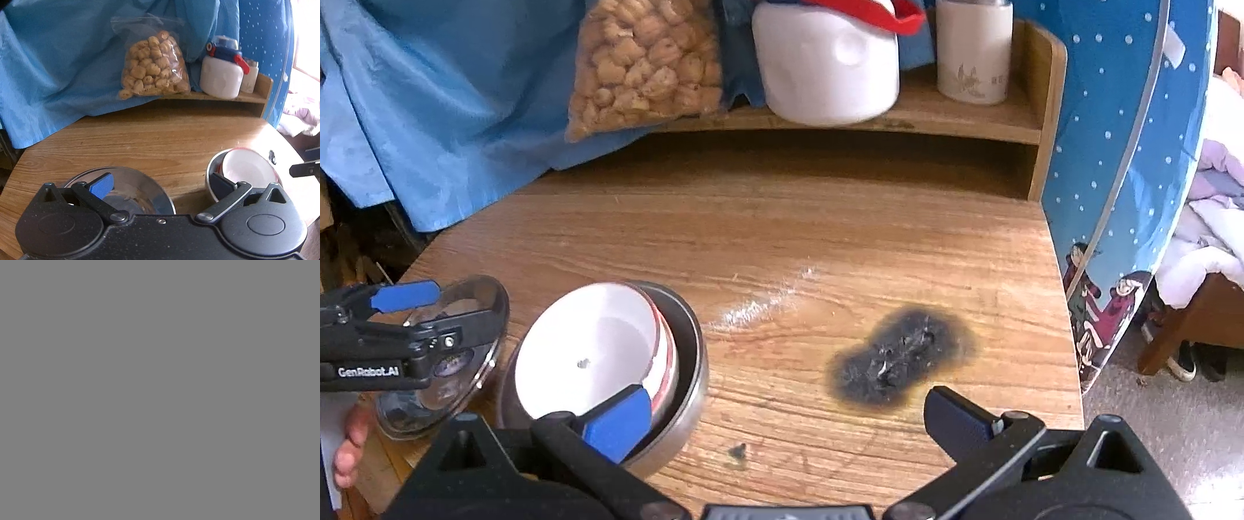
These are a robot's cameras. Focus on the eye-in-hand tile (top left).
the counter located at <160, 139> to the point at <62, 35> straight line: 337 mm
3D distance between the point at <138, 212> and the point at <177, 192>: 69 mm
viewer distance to the counter located at <160, 139>: 317 mm
farther-by the point at <50, 111> vs the point at <202, 15>: 74 mm
the point at <187, 67> ↔ the point at <202, 15> distance: 156 mm
